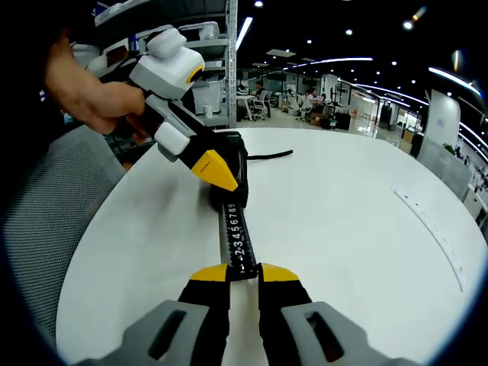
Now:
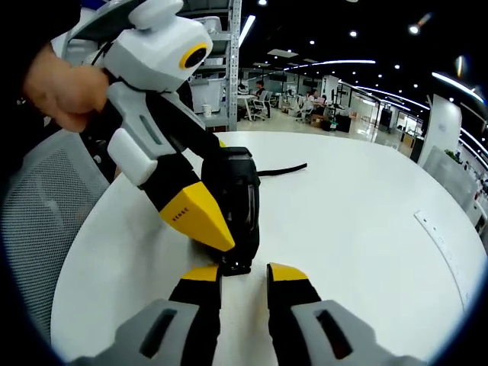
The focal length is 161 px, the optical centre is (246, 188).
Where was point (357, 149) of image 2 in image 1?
[345, 141]
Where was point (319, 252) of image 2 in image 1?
[296, 209]
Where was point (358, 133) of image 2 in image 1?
[359, 131]
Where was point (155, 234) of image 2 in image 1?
[170, 200]
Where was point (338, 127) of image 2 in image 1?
[338, 125]
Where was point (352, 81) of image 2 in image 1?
[351, 79]
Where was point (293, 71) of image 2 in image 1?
[292, 70]
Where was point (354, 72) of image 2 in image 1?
[352, 70]
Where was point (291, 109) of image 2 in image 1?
[291, 108]
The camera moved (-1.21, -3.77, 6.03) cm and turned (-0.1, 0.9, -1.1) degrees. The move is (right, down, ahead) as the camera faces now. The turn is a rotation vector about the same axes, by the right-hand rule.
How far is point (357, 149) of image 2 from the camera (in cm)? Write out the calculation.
Same point in image 1: (345, 141)
Lens distortion: too large to triangulate
Depth by eye ≈ 44.5 cm
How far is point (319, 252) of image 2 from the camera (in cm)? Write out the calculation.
Same point in image 1: (296, 209)
Lens distortion: too large to triangulate
Depth by eye ≈ 14.6 cm
